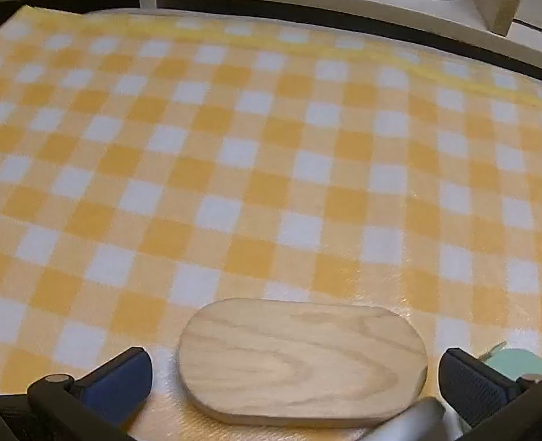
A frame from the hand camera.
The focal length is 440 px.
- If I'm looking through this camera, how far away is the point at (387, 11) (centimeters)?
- The point at (387, 11) has a depth from the camera of 36.4 cm.
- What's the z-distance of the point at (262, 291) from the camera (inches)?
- In this image, the depth of the point at (262, 291) is roughly 7.4 in.
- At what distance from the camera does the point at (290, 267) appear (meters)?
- The point at (290, 267) lies at roughly 0.196 m from the camera.
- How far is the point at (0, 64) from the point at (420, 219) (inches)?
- The distance from the point at (0, 64) to the point at (420, 219) is 11.6 in.
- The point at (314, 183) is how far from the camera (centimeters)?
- The range from the camera to the point at (314, 183) is 22.2 cm.
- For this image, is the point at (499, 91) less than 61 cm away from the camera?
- Yes
